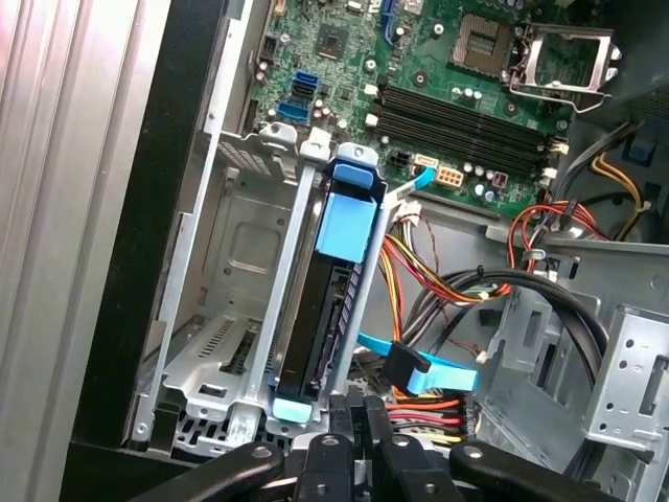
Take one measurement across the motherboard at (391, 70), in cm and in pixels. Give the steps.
Physical size ≈ 24.7 cm
Endpoints: (263, 39), (570, 115)
Size in pixels = sqrt((570 - 263)^2 + (115 - 39)^2) = 316 px
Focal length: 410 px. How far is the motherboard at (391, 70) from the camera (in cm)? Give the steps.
Depth = focal length * physical size / size in pixels = 410 * 24.7 / 316 = 32.0 cm
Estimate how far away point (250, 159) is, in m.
0.246
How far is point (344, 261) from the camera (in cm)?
18.5
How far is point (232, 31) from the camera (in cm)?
16.1
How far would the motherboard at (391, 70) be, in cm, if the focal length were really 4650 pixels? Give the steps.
Depth = focal length * physical size / size in pixels = 4650 * 24.7 / 316 = 363.5 cm
